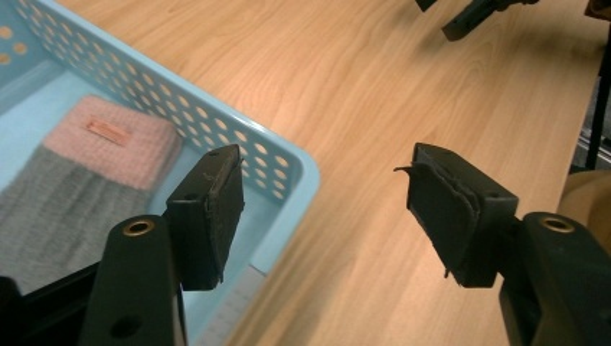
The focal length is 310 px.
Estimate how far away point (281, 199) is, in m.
0.227
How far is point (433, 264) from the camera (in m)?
0.236
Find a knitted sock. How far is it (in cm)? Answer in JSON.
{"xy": [94, 170], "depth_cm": 21.3}
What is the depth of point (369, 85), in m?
0.311
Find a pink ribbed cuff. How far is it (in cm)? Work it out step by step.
Location: (120, 140)
Opposite edges: (61, 122), (172, 162)
Size in pixels = √((172 - 61)² + (162 - 122)²) = 118 px
Actual size ≈ 8.1 cm
Depth = focal length × actual size / size in pixels = 310 × 8.1 / 118 = 21.3 cm
